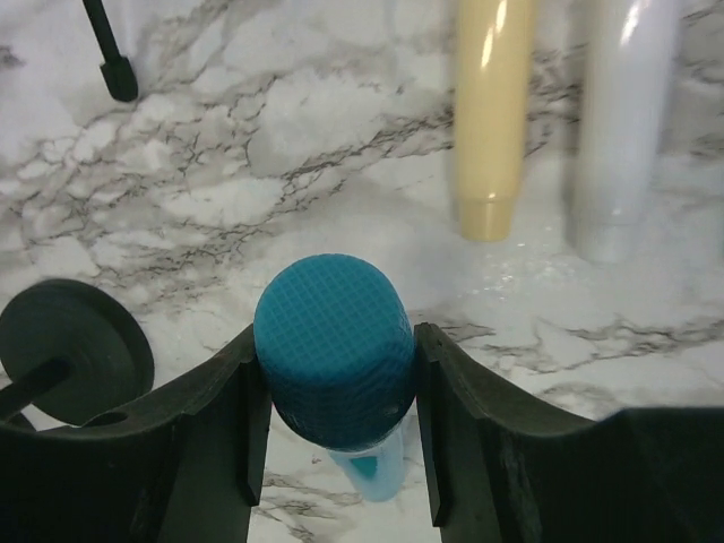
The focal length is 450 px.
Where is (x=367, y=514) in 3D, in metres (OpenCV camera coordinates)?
(0.001, 0.174, 0.319)

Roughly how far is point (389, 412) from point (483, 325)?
0.157m

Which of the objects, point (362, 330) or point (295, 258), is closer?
point (362, 330)

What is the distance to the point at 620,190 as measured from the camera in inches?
7.70

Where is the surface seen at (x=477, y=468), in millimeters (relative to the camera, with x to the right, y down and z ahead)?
(16, 28, 64)

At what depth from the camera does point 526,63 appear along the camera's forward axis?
0.610 feet

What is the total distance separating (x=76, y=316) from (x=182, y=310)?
7.0 cm

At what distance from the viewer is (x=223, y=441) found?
0.084 meters

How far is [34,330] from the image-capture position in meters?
0.293

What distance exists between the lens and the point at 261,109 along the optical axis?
236 mm

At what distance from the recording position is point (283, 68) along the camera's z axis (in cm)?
22.7

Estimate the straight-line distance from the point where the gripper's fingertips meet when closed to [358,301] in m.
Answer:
0.039

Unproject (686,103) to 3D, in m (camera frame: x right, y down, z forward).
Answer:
(0.150, -0.080, 0.205)

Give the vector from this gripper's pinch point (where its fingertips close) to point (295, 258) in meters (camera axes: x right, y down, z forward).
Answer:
(-0.035, -0.029, 0.113)

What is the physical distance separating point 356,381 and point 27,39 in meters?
0.277

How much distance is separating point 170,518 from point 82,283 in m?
0.276

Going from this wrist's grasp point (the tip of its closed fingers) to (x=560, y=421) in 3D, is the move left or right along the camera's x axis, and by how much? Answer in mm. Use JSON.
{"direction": "right", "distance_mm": 36}

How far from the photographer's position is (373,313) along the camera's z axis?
0.365 ft

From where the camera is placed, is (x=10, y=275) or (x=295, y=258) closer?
(x=295, y=258)

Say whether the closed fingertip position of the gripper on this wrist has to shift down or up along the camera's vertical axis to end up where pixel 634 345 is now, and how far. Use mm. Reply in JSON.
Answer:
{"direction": "down", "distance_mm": 21}

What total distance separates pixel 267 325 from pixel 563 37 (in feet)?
0.632

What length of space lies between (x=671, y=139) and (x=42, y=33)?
332 millimetres

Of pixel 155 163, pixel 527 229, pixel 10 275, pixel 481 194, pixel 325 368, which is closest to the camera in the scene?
pixel 325 368

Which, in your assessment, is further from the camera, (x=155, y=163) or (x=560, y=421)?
(x=155, y=163)

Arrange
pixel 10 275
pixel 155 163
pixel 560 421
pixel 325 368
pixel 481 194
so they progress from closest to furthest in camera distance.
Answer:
pixel 560 421 → pixel 325 368 → pixel 481 194 → pixel 155 163 → pixel 10 275

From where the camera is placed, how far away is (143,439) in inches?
2.27

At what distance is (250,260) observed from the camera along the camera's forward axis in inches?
10.48
